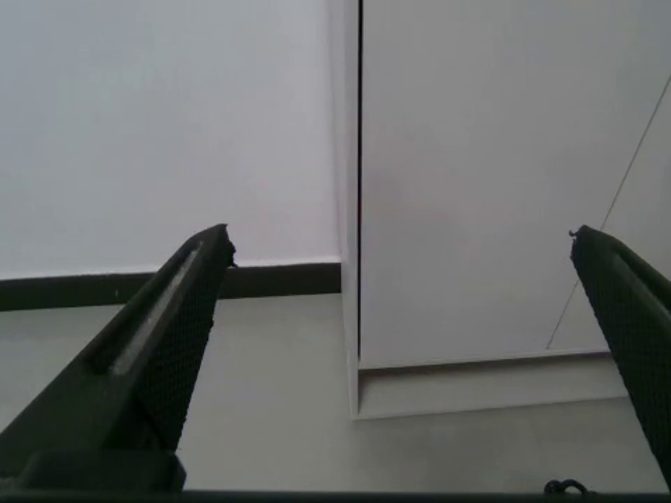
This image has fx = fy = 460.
Question: Does the camera see the spot at (551,291) at a greater distance than the spot at (280,464)?
1. Yes
2. No
Answer: 2. No

Question: How far into the scene is the spot at (297,76), counting from the camera?
1. 999 millimetres
2. 1442 millimetres
3. 692 millimetres
4. 480 millimetres
Answer: 4. 480 millimetres

Question: Need the closer of the spot at (336,323) and the spot at (376,277) to the camera.
1. the spot at (336,323)
2. the spot at (376,277)
Answer: 2. the spot at (376,277)

Question: How far is the spot at (297,76) from the spot at (421,306)?
1. 133 millimetres
2. 272 millimetres
3. 190 millimetres
4. 93 millimetres
Answer: 2. 272 millimetres

Question: How far does the spot at (280,464) sit from the spot at (441,341)?
1. 232 millimetres
2. 460 millimetres
Answer: 1. 232 millimetres

Question: how far the spot at (376,277) from the spot at (551,291)
1. 165 millimetres
2. 87 millimetres
Answer: 1. 165 millimetres

Question: Give the depth of the spot at (421,306) relative to the camera.
1. 583 millimetres
2. 859 millimetres
3. 395 millimetres
Answer: 3. 395 millimetres

